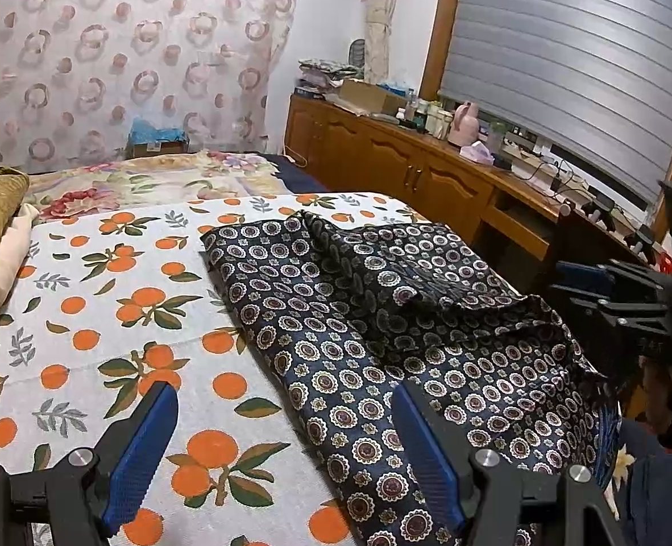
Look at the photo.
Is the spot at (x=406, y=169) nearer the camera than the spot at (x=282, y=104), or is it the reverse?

the spot at (x=406, y=169)

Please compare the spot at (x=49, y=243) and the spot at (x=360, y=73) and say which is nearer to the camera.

the spot at (x=49, y=243)

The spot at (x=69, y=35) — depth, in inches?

approx. 44.0 in

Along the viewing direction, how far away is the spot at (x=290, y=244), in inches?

approx. 12.2 in

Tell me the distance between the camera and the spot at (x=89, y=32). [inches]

approx. 46.8 in

